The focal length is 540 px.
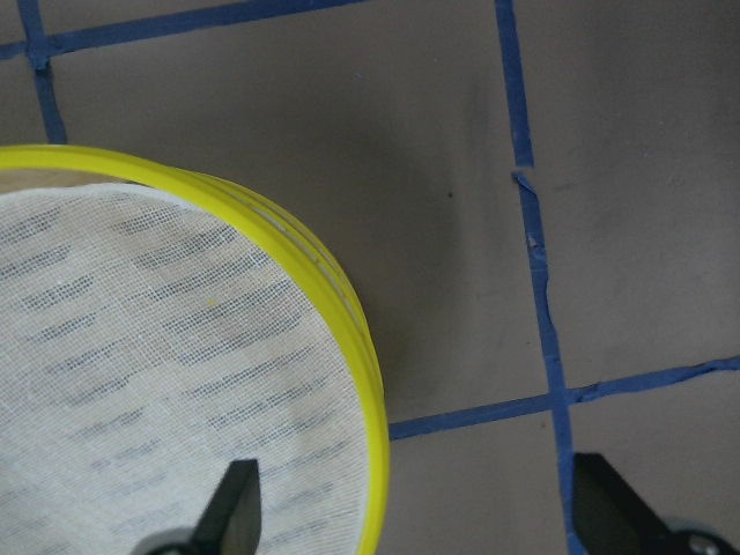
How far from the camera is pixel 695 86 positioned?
0.957 ft

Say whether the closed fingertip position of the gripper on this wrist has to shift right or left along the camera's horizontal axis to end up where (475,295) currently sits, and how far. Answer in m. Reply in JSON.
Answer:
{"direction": "right", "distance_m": 0.046}

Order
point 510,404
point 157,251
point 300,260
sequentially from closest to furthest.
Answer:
point 300,260 < point 157,251 < point 510,404

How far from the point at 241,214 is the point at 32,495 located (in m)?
0.149

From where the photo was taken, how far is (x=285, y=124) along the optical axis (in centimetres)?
28.5

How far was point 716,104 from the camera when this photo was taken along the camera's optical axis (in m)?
0.293

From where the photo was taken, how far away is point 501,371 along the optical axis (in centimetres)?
30.7

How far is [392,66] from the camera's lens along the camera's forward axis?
0.929 ft

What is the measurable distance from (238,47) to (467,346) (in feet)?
0.663

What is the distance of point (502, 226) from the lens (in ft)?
0.974

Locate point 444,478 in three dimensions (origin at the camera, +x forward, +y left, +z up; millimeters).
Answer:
(314, -42, -117)

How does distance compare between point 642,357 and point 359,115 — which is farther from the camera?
point 642,357

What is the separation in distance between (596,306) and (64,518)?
0.278 meters

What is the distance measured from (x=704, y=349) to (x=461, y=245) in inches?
6.15

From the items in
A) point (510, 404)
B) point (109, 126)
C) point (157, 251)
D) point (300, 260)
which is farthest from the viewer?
point (510, 404)

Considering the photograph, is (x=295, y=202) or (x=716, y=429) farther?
(x=716, y=429)

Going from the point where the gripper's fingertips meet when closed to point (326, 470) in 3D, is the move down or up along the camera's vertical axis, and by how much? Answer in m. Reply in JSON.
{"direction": "down", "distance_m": 0.019}

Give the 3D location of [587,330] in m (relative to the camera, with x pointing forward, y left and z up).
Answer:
(0.307, -0.123, -0.030)

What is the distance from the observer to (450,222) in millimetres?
295

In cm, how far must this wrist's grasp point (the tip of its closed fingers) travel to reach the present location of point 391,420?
15.1

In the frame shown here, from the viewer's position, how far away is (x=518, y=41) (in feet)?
0.933

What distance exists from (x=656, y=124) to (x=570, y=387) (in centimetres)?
15.4

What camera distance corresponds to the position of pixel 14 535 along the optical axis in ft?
0.700

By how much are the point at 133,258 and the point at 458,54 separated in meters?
0.193

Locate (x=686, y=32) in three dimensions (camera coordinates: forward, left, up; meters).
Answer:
(0.288, -0.169, 0.132)

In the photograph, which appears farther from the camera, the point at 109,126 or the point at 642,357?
the point at 642,357

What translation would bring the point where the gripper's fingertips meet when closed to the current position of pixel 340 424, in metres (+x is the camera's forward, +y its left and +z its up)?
(0.053, 0.024, -0.001)
